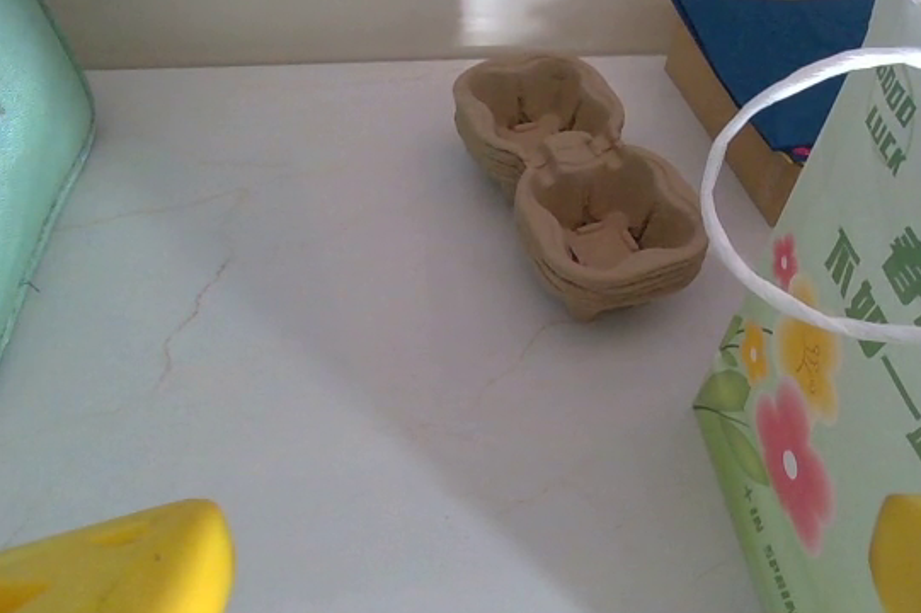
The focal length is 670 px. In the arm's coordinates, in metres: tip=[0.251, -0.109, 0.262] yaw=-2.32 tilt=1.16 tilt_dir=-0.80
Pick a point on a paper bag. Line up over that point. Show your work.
Paper bag: at (913, 303)
Going straight down, the gripper lands: below the picture
Error right in the picture ≈ 0.106 m
Error up in the picture ≈ 0.082 m
Picture right, in the arm's axes = (cos(yaw), sin(yaw)) = (cos(-2.32), sin(-2.32)) = (-0.681, -0.732)
Picture up, in the arm's axes = (-sin(yaw), cos(yaw)) = (0.732, -0.681)
Move = error right × picture right + error up × picture up = 0.106 × (-0.681, -0.732) + 0.082 × (0.732, -0.681) = (-0.012, -0.133) m
Goal = tip + move = (0.251, -0.109) + (-0.012, -0.133) = (0.239, -0.242) m
Length of the move = √((-0.012)² + (-0.133)²) = 0.134 m
Lined up to begin with (within 0.02 m)? 0.134 ≥ 0.02, so no
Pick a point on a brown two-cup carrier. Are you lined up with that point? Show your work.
Brown two-cup carrier: at (581, 201)
Going straight down, the gripper lands: below the picture
Error right in the picture ≈ 0.043 m
Error up in the picture ≈ 0.286 m
Picture right, in the arm's axes = (cos(yaw), sin(yaw)) = (cos(-2.32), sin(-2.32)) = (-0.681, -0.732)
Picture up, in the arm's axes = (-sin(yaw), cos(yaw)) = (0.732, -0.681)
Move = error right × picture right + error up × picture up = 0.043 × (-0.681, -0.732) + 0.286 × (0.732, -0.681) = (0.180, -0.226) m
Goal = tip + move = (0.251, -0.109) + (0.180, -0.226) = (0.431, -0.335) m
Length of the move = √(0.180² + (-0.226)²) = 0.289 m
Lined up (within 0.02 m)? 0.289 ≥ 0.02, so no
